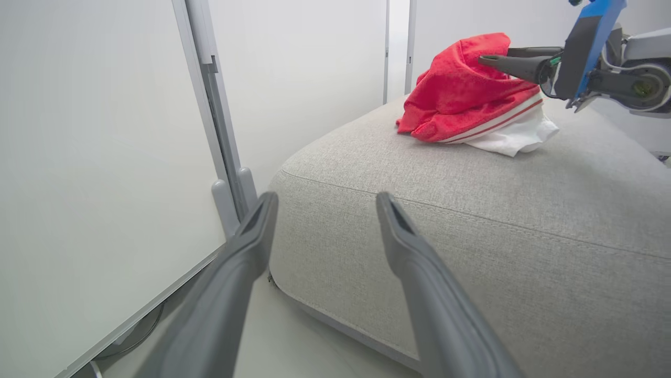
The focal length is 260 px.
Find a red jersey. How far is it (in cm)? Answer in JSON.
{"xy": [462, 89], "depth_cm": 32.2}
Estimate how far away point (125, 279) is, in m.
0.451
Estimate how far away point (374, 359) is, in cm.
45.6
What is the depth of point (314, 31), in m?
0.815
